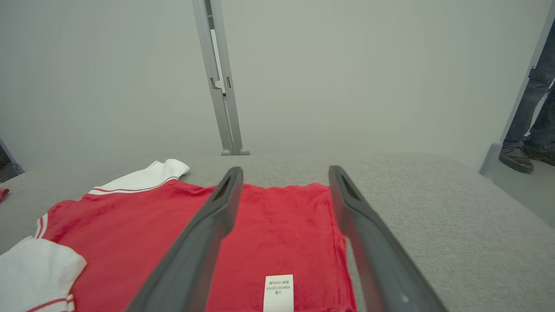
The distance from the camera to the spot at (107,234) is 0.283 m.
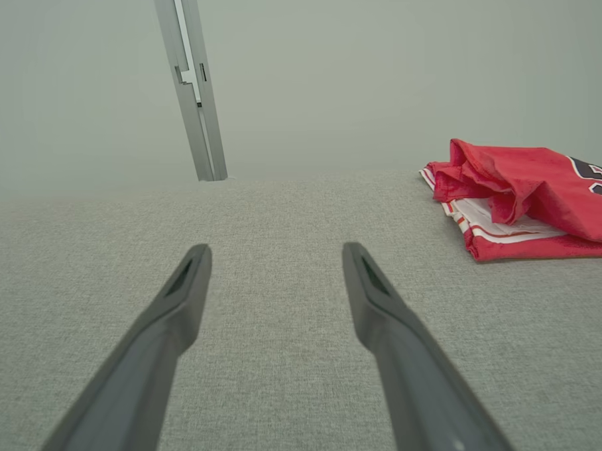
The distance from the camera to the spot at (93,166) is 0.772 m.
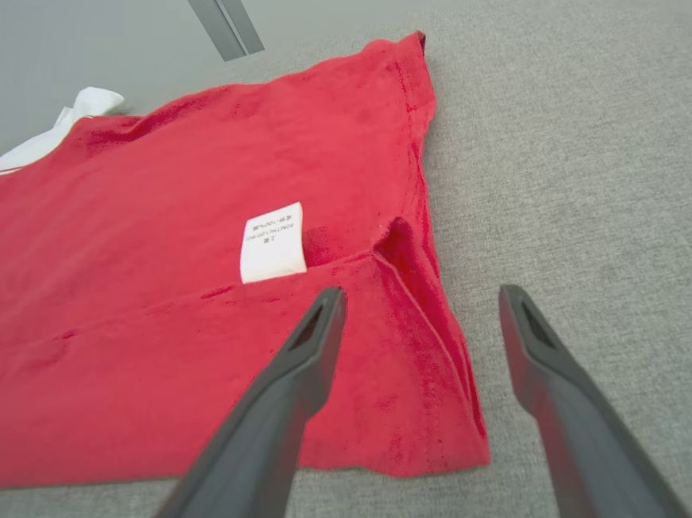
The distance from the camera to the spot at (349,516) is 0.121 m.
